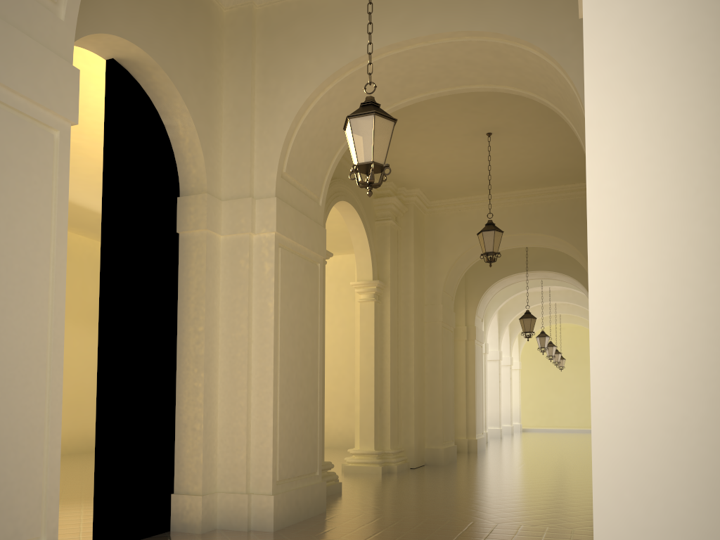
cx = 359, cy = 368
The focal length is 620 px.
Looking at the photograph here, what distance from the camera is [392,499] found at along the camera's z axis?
382 inches

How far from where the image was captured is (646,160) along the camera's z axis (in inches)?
72.5

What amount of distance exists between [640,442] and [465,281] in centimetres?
1841

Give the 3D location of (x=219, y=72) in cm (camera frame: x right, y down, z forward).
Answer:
(-175, -368, 768)

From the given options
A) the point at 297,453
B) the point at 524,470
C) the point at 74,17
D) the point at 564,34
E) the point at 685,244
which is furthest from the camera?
the point at 524,470

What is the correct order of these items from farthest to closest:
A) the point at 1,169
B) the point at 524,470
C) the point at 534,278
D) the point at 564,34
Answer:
the point at 534,278 > the point at 524,470 > the point at 564,34 > the point at 1,169

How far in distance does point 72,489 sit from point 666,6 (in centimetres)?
1126

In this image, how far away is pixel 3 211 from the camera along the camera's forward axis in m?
4.04

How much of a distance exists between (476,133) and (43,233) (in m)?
9.17

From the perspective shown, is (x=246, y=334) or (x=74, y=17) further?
(x=246, y=334)

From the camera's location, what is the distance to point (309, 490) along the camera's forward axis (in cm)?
809

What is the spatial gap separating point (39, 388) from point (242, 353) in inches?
129

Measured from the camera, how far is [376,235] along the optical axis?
1424 cm

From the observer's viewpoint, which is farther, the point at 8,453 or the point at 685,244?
the point at 8,453

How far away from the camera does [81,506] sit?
896cm

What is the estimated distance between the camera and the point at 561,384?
39.7 meters

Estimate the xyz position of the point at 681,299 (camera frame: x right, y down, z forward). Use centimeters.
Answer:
(93, -20, 179)

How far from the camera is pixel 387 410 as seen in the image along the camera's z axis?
45.6 ft

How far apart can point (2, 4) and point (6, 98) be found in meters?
0.61

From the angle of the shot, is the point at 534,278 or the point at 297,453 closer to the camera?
the point at 297,453

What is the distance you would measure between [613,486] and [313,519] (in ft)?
21.3

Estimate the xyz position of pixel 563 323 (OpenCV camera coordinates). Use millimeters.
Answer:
(11557, -2524, 34959)

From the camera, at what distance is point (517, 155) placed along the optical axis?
12.6 m
